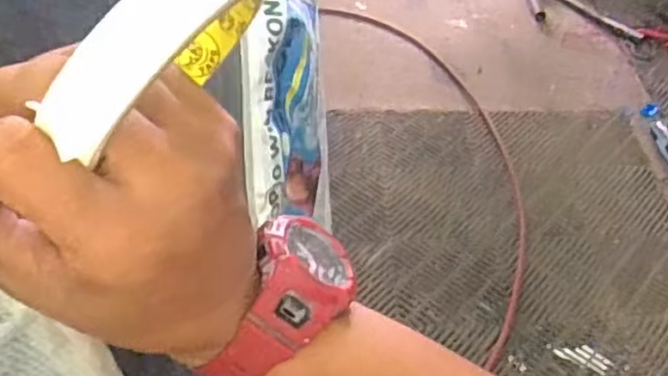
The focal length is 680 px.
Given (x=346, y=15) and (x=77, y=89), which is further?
(x=346, y=15)

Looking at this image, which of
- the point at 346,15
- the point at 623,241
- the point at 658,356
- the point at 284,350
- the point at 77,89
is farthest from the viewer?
the point at 346,15

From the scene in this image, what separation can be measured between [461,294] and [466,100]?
1.948ft

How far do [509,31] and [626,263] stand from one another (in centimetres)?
86.1

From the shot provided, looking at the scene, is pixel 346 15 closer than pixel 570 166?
No

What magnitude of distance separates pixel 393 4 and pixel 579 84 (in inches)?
22.77

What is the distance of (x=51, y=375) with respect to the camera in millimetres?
360

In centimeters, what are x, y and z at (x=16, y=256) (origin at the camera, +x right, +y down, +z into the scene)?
(-10.7, 2.4, 25.4)

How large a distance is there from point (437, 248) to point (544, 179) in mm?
326

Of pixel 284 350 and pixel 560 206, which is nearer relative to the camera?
pixel 284 350

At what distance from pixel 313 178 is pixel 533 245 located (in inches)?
27.33

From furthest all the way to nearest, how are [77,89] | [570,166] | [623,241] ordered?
[570,166] > [623,241] > [77,89]

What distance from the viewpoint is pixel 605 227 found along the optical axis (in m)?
1.335

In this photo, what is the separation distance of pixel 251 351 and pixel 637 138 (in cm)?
148.1

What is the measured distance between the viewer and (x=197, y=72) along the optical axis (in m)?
0.287

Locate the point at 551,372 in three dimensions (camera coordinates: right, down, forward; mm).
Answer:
(369, 315, 1113)

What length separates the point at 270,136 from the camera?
0.573 m

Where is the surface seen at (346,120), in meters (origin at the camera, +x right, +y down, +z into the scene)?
(0.032, -0.155, 1.598)

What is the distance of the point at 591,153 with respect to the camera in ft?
4.925

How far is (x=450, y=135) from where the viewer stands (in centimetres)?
153.7

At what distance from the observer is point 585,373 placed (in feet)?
3.618

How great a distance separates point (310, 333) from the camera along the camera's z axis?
299 millimetres

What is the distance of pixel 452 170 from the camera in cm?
144.9
